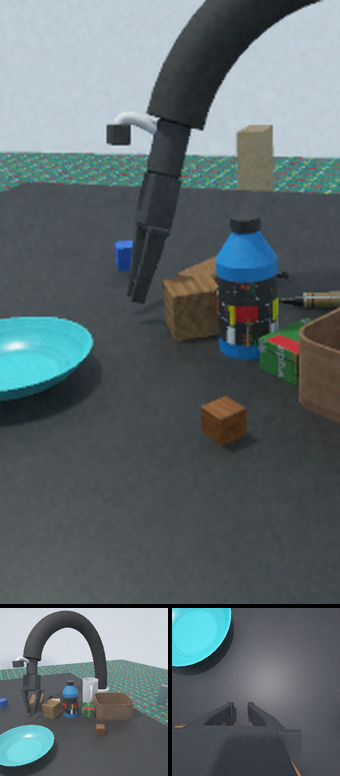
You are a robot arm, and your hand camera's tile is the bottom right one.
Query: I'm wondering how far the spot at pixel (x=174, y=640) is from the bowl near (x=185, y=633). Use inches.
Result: 1.1
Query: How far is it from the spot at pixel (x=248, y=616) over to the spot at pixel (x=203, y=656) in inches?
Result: 4.6
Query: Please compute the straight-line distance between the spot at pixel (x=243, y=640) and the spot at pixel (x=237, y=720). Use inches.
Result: 5.8
